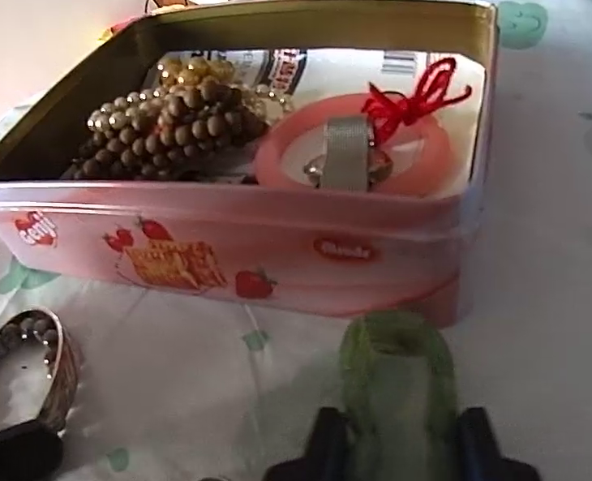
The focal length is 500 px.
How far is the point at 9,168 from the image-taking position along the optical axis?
196 mm

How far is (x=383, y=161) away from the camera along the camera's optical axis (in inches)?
7.13

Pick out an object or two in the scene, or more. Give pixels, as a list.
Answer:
- pink bangle (427, 165)

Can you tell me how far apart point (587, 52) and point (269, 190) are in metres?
0.225

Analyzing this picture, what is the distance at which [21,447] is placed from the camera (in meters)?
0.113

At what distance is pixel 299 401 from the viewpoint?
0.133 m

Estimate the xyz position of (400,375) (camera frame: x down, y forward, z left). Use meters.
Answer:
(0.032, 0.114, -0.025)

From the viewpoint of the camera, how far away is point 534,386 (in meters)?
0.119

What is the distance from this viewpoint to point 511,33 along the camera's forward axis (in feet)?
0.855

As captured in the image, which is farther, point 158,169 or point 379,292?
point 158,169

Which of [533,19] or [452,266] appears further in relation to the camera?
[533,19]

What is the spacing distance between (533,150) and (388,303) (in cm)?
10.5

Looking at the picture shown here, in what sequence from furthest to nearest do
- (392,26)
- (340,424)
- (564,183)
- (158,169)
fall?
(392,26), (158,169), (564,183), (340,424)

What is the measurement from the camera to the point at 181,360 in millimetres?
151

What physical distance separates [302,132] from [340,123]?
3.1cm

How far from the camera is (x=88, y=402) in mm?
147

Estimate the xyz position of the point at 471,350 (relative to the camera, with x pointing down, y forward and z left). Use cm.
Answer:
(3.1, 13.2, -5.0)

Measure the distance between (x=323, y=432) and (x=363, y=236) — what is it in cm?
4.8
